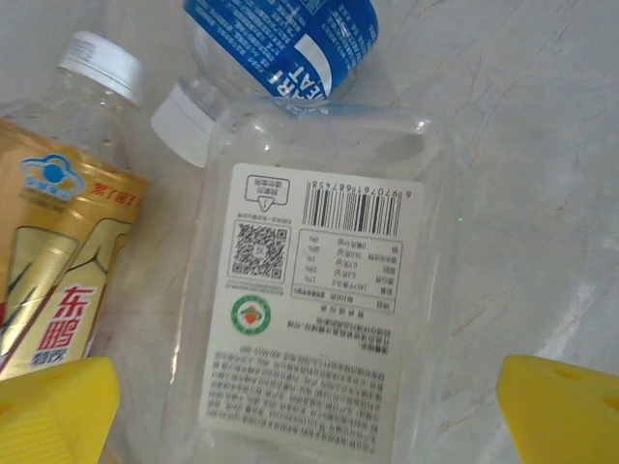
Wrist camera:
Q1. If the gold-labelled bottle @ (57, 261) were picked up and set down at the blue-labelled bottle @ (280, 38), which way would it have moved across the image: left or right?
A) left
B) right
A1. B) right

Q2. If the gold-labelled bottle @ (57, 261) were slid to the blue-labelled bottle @ (280, 38), which way would it move in the image, down or up?
A) down
B) up
A2. B) up

Q3. Would the fingertips stop short of being level with the gold-labelled bottle @ (57, 261) if the gripper moved 10 centimetres the way it points?
A) Yes
B) No
A3. B) No

